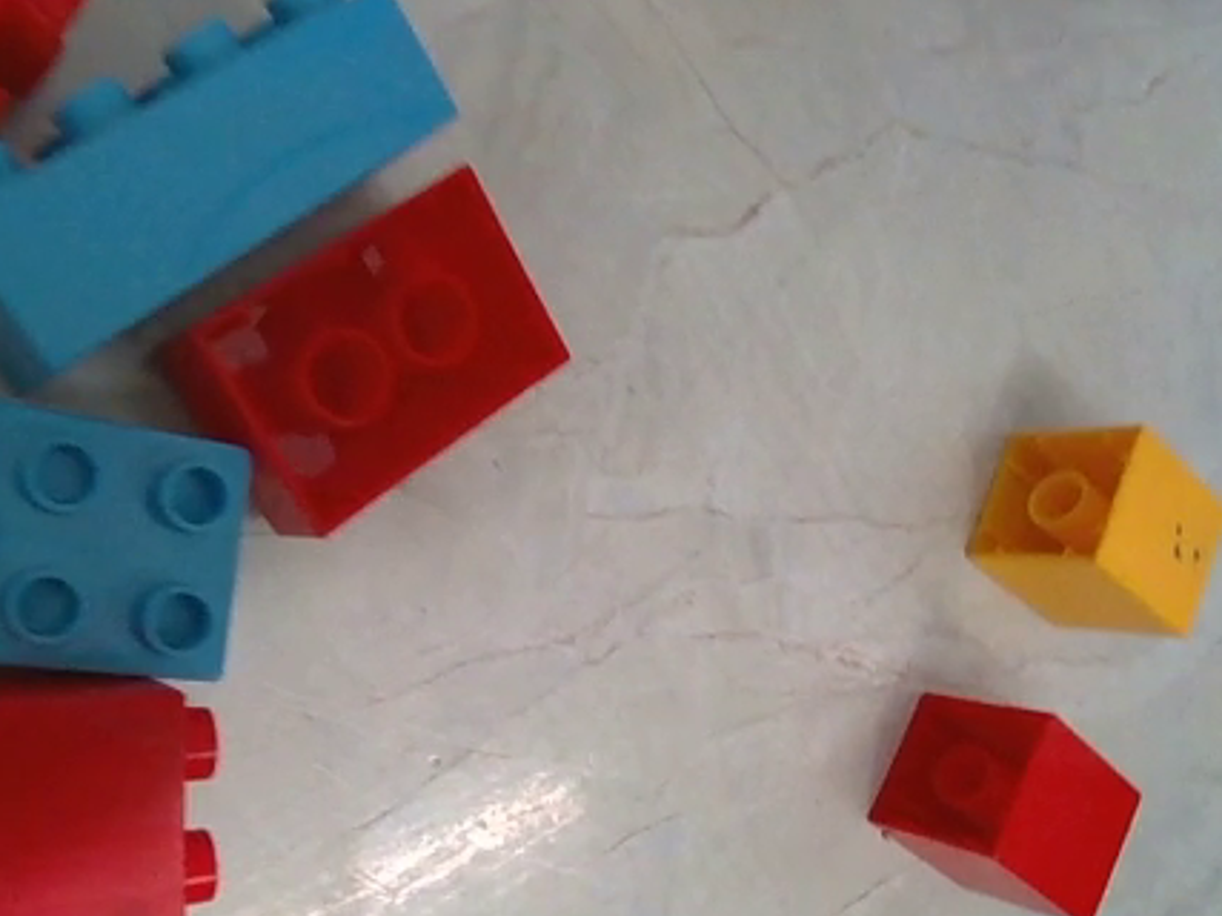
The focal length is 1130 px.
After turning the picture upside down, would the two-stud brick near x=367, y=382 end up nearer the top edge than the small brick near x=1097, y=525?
No.
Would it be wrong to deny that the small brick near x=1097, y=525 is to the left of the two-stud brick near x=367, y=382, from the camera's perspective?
No.
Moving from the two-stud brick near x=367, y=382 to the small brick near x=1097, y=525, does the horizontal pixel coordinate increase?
Yes.
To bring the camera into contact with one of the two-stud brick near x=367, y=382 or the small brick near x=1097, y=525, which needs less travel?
The two-stud brick.
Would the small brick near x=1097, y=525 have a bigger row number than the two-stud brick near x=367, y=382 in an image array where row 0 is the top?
Yes.
